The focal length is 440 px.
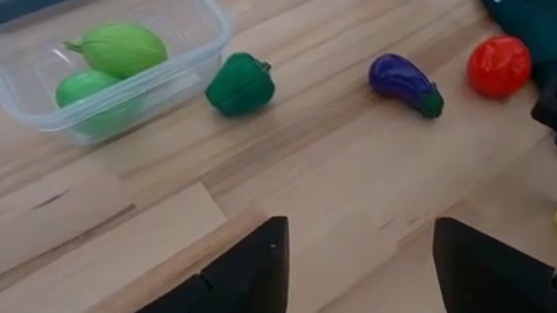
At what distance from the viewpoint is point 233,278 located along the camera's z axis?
0.07 meters

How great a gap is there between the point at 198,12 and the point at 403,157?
9.88 inches

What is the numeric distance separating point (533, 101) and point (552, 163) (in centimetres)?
7.0

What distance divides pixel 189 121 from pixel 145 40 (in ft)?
0.25

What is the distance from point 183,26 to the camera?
444 mm

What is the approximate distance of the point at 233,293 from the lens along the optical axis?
68mm

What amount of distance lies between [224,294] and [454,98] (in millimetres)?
385

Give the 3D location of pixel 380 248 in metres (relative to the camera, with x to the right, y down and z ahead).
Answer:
(0.078, 0.070, 0.330)

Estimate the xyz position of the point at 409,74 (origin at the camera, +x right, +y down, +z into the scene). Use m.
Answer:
(0.115, -0.072, 0.379)

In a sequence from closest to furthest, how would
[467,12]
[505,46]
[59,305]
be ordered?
1. [59,305]
2. [505,46]
3. [467,12]

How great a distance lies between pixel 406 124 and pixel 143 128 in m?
0.23

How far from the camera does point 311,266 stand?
12.75 inches

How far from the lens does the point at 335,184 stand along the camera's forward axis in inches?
14.07

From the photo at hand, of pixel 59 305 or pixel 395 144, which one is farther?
pixel 395 144

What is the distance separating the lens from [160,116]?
0.39 m

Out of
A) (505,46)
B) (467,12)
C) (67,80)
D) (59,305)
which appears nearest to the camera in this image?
(59,305)

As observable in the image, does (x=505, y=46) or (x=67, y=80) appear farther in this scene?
(x=505, y=46)

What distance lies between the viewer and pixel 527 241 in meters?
0.33

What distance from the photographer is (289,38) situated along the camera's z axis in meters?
0.44

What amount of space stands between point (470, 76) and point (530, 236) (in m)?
0.15

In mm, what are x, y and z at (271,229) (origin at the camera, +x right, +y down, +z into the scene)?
(-1, 16, 99)

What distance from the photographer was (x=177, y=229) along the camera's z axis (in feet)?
1.11

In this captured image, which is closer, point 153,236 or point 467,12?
point 153,236
